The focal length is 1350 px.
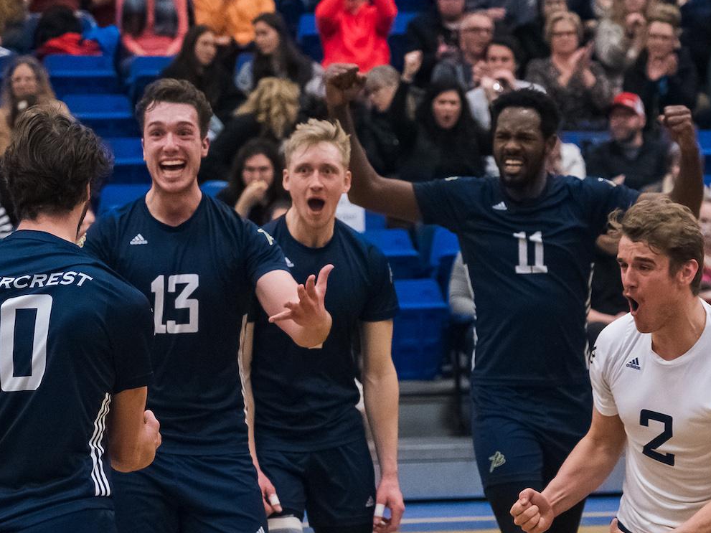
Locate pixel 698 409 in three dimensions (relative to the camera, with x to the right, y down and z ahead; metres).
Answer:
(1.06, 0.44, 4.22)

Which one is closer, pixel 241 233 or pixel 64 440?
pixel 64 440

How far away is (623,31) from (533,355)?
7.49 m

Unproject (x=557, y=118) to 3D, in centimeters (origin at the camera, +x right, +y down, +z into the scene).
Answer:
(88, -65, 597)

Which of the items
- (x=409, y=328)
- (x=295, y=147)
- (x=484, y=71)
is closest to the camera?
(x=295, y=147)

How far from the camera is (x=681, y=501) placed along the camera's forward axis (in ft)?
14.1

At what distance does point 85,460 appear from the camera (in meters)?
3.36

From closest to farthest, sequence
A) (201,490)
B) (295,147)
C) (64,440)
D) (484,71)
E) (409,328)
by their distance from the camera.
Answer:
(64,440)
(201,490)
(295,147)
(409,328)
(484,71)

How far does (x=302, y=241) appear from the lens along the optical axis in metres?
5.56

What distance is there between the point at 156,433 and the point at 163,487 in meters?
1.15

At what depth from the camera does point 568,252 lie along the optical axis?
582cm

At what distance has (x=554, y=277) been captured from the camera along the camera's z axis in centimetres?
580

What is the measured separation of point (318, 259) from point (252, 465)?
104cm

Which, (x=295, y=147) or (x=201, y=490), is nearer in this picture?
(x=201, y=490)

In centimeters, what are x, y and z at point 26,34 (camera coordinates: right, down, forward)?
(-303, -214, 1238)

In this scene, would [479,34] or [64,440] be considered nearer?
[64,440]

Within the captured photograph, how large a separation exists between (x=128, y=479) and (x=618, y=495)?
559 centimetres

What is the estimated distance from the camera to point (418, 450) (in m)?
9.06

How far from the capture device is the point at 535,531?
433 cm

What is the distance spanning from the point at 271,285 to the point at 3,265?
146 cm

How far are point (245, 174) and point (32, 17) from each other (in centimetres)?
424

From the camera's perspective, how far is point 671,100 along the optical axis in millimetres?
12706

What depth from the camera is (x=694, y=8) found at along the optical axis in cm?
1393
